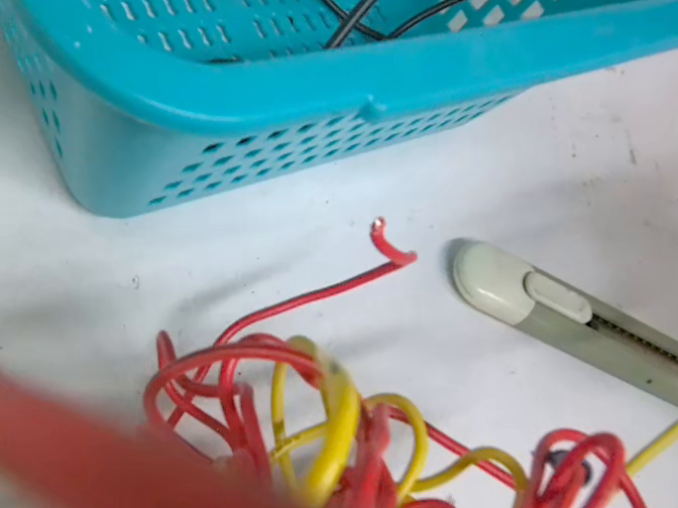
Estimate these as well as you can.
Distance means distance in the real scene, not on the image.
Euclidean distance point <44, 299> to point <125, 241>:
1.3 inches
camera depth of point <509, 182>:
13.1 inches
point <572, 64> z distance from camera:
7.6 inches
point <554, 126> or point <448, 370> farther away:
Point <554, 126>
